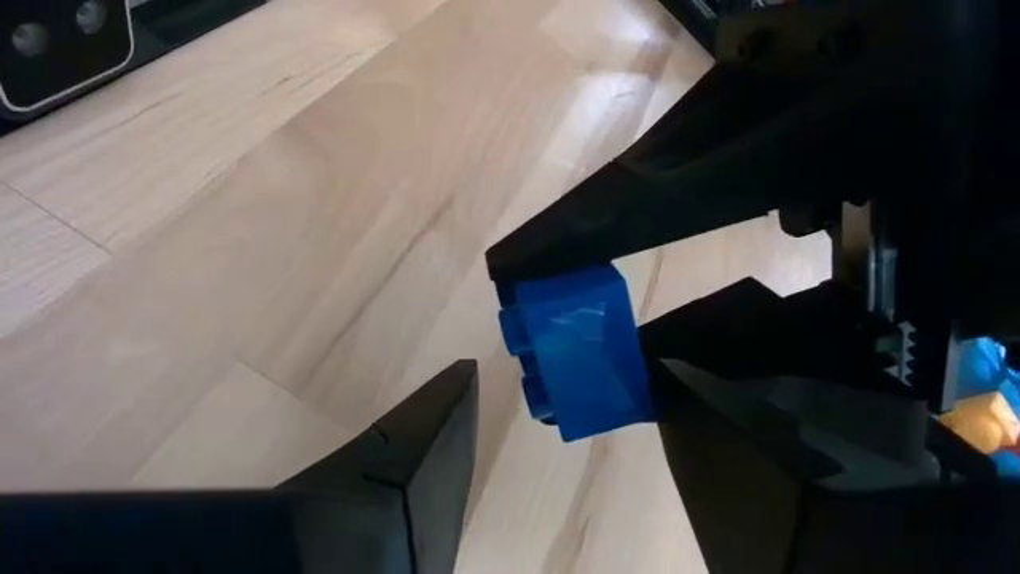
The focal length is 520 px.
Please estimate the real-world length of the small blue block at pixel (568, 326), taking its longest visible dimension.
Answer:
Looks like 3.1 cm.
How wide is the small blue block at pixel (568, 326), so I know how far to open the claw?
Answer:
Somewhere near 2.2 cm.
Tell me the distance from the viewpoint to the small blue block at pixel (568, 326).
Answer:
I'd estimate 9.3 cm.
